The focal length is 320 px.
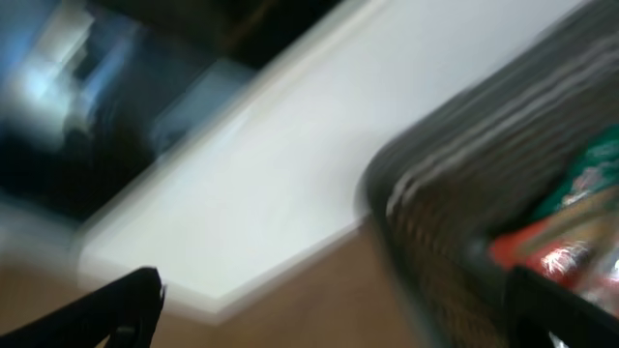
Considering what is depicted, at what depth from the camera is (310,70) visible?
0.46 metres

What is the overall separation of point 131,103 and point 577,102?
2.217ft

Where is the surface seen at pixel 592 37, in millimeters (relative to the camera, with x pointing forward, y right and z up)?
(358, 323, 158)

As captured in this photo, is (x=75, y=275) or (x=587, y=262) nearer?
(x=587, y=262)

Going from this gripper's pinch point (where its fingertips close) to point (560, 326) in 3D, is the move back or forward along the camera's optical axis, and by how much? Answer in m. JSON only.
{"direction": "back", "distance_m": 0.041}

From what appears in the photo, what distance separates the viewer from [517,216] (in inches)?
17.65

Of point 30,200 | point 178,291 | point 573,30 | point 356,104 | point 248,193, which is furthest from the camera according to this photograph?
point 30,200

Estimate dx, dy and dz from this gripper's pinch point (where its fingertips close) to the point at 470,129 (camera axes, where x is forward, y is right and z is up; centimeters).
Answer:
(28.2, 19.2, 8.9)

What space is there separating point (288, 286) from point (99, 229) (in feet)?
1.35

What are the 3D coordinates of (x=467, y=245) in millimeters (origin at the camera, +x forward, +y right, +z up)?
(464, 231, -104)

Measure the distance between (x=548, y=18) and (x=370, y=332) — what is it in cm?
55.7

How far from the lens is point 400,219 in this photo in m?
0.35

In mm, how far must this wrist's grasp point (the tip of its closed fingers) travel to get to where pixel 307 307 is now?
621

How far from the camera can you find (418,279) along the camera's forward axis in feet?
0.98

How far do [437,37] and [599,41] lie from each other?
0.587 ft

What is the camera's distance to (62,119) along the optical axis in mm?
567

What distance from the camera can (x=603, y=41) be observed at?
1.174 feet

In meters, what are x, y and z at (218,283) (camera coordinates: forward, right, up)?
(0.754, -0.225, -0.262)

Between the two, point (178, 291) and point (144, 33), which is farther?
point (144, 33)

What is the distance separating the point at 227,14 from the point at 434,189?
0.41 metres

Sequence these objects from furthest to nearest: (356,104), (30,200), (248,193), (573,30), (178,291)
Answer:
(30,200)
(248,193)
(356,104)
(573,30)
(178,291)

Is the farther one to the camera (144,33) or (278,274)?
(278,274)

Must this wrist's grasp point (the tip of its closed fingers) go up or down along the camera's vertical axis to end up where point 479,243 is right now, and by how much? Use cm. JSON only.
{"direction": "down", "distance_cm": 6.8}

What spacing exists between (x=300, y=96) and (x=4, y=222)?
0.72 meters

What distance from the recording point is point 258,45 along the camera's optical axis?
517mm

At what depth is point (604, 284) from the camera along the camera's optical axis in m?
0.36

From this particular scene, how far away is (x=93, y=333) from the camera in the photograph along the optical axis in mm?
61
